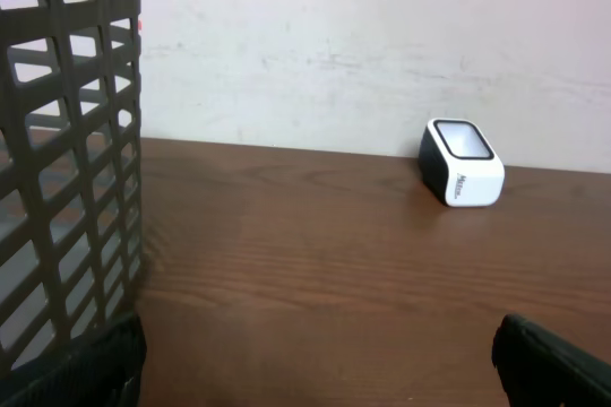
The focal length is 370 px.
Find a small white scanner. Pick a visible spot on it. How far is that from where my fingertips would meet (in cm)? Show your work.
Where the fingertips would meet: at (313, 334), depth ≈ 9.5 cm
Small white scanner: at (458, 162), depth ≈ 47.9 cm
Forward = object depth - fingertip depth = 47.9 - 9.5 = 38.4 cm
Right of the fingertips ≈ 18.5 cm
Down from the fingertips ≈ -8.9 cm
Total distance = √(forward² + right² + down²) = √(38.4² + 18.5² + (-8.9)²) = 43.5 cm
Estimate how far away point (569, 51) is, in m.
0.56
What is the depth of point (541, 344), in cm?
7.6
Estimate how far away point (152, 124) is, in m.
0.57
